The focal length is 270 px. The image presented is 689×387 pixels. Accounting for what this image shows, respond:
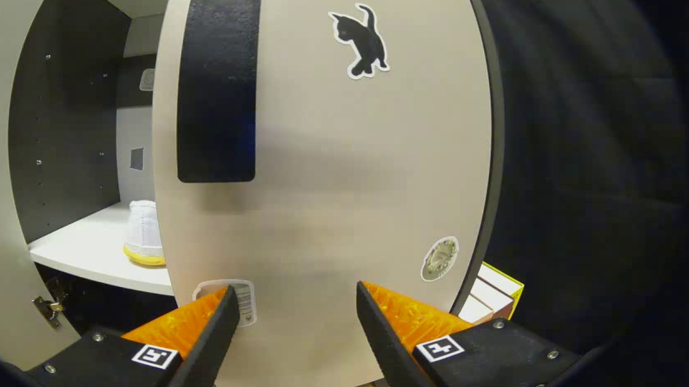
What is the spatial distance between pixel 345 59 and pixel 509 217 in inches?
33.95

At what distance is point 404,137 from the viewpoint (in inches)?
6.46

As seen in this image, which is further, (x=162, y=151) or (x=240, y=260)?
(x=240, y=260)

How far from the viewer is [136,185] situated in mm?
408

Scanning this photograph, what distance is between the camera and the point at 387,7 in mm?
138

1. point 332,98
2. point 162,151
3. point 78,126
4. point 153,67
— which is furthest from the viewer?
point 153,67

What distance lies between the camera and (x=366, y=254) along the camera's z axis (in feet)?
0.58

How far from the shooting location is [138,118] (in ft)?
1.23

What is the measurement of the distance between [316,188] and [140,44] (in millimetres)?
533

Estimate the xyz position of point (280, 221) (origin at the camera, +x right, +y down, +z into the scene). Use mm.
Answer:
(-36, 19, 149)

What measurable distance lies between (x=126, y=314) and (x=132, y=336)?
392 millimetres

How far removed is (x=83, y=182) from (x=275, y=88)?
41.3cm

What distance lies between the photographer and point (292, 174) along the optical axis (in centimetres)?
14.4

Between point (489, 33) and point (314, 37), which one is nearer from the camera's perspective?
point (314, 37)

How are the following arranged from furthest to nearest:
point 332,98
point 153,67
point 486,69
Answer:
point 153,67 → point 486,69 → point 332,98

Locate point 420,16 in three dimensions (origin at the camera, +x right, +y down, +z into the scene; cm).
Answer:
(6.5, -14.1, 14.8)

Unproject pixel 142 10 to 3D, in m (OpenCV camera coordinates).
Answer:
(-0.378, -0.408, 0.278)

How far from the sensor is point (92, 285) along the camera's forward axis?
271 mm

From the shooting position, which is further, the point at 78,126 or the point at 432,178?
the point at 78,126

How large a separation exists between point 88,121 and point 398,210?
0.48 metres

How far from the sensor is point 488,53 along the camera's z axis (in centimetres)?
17.4

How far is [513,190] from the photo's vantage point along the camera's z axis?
750 mm

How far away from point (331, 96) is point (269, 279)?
0.436 feet
